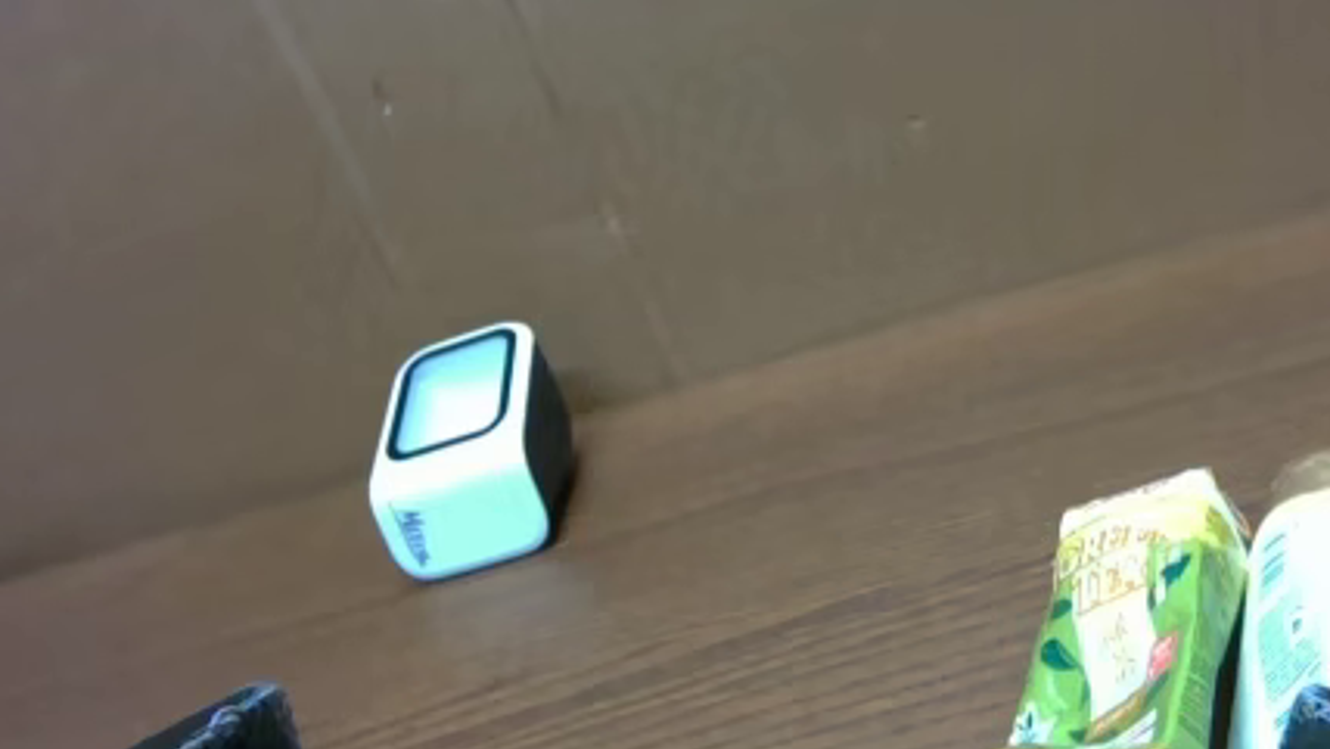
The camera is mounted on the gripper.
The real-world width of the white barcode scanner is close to 0.11 m.
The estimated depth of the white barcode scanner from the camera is 0.51 m.
